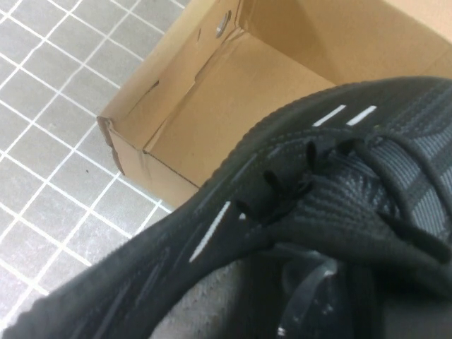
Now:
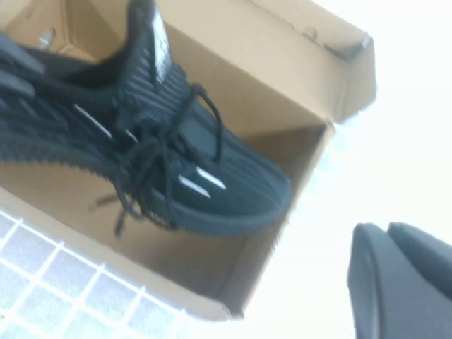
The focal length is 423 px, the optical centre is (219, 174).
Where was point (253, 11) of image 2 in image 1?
out of view
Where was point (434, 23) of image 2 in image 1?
out of view
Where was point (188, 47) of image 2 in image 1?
[410, 32]
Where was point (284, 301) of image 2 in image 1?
out of view
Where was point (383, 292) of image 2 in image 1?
on the gripper
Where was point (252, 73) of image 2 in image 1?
out of view
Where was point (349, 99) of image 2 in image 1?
out of view
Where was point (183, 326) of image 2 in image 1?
out of view
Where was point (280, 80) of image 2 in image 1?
out of view
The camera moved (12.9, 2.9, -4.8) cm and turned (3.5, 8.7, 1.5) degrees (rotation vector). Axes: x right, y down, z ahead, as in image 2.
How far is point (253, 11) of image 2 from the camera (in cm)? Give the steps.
In image 1: out of view, so can't triangulate
Estimated depth ≈ 54.2 cm
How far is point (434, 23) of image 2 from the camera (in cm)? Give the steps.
In image 1: out of view, so can't triangulate
Estimated depth ≈ 50.5 cm
